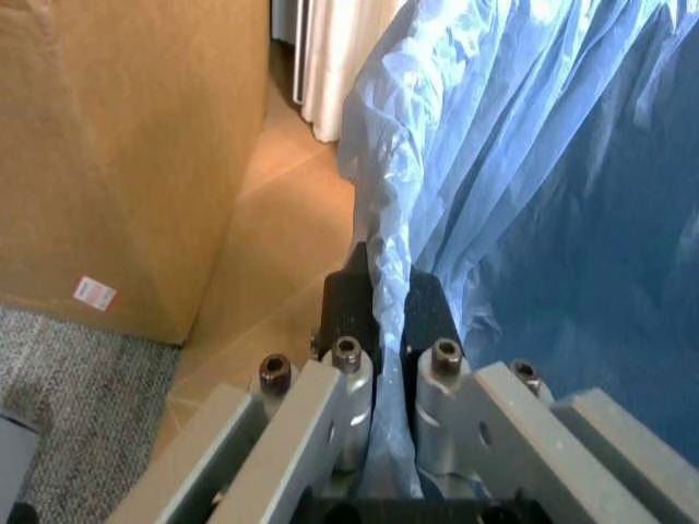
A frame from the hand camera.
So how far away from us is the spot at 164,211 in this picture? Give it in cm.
32
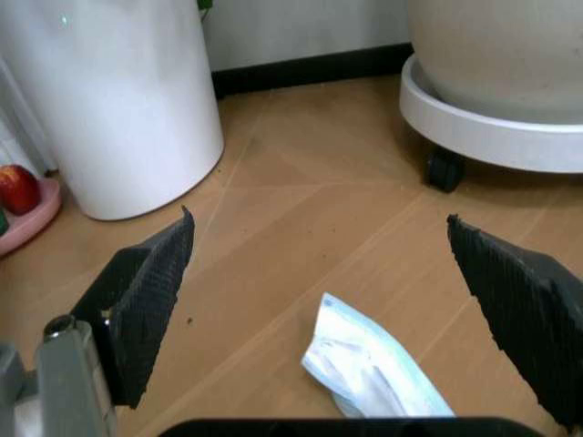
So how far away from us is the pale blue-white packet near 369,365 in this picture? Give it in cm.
30
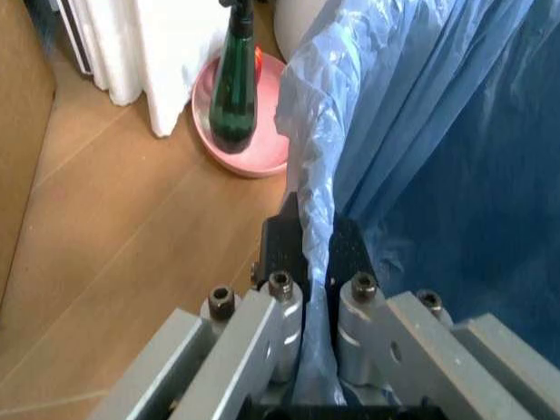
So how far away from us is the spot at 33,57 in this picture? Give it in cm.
41
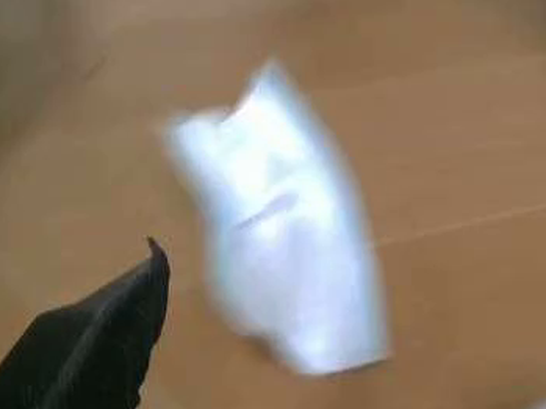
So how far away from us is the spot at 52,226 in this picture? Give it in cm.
36
